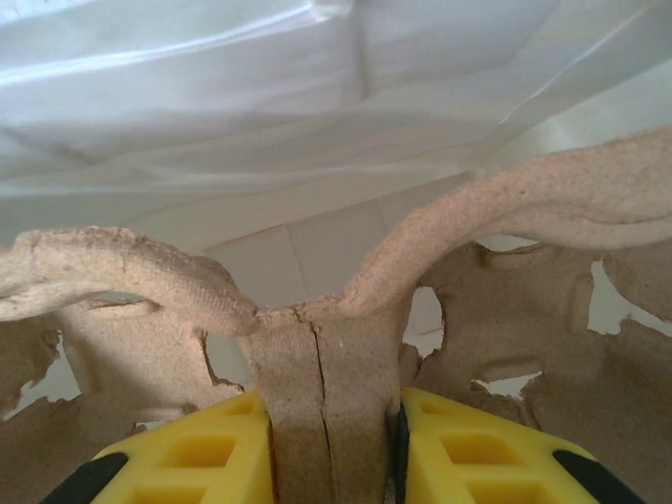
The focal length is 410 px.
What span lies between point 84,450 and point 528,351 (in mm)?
122

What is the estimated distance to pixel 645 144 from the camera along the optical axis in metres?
0.068

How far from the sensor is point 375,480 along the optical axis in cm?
7.5

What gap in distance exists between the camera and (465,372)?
0.348 ft

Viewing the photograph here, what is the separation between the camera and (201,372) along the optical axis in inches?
4.03

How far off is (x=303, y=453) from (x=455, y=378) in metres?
0.050

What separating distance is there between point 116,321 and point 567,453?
9.7 centimetres

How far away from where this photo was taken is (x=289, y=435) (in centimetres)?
7.3

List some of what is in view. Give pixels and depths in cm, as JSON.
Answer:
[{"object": "brown pulp carrier", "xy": [525, 210], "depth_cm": 7.4}]

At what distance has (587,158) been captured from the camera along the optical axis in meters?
0.068

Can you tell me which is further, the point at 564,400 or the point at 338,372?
the point at 564,400

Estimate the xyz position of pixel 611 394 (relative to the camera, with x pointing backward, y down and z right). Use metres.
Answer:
(-0.101, 0.035, 0.069)

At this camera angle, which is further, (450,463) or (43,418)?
(43,418)

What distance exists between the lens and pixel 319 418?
0.238ft

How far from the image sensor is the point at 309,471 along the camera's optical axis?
74 mm

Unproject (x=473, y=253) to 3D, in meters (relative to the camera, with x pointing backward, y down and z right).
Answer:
(-0.097, 0.000, 0.034)
